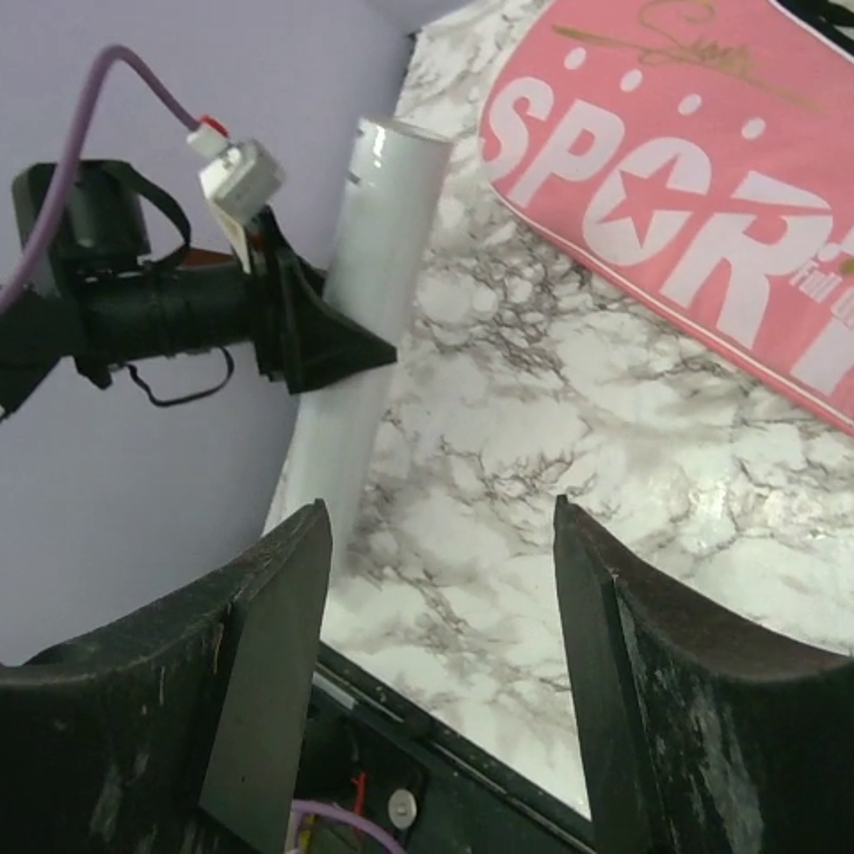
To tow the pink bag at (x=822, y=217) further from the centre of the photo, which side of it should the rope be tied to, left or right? right
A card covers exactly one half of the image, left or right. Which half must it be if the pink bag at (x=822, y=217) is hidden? right
